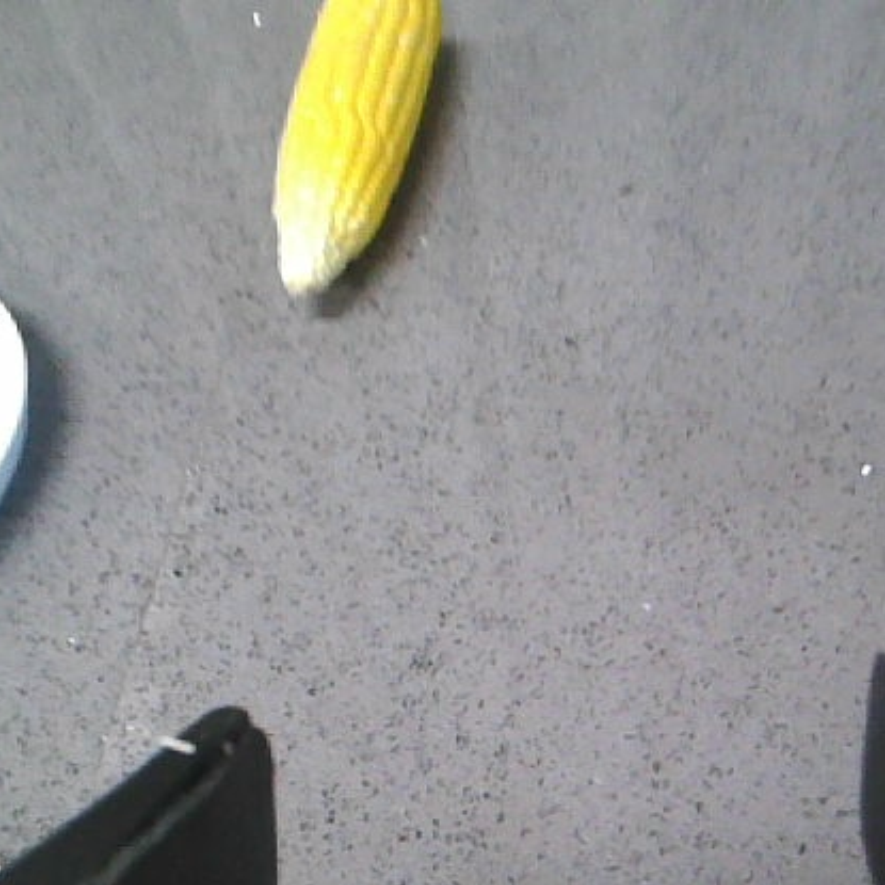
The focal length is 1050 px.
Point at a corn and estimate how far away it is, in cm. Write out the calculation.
Pixel: (355, 111)
Opposite edges: (286, 127), (404, 158)
Apparent size = √((404 − 286)² + (158 − 127)²) = 122 px
Physical size ≈ 4.4 cm
Depth = focal length × physical size ÷ apparent size = 1050 × 4.4 ÷ 122 = 37.9 cm
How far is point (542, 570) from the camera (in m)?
0.32
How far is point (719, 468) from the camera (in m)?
0.34
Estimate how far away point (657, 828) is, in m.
0.27
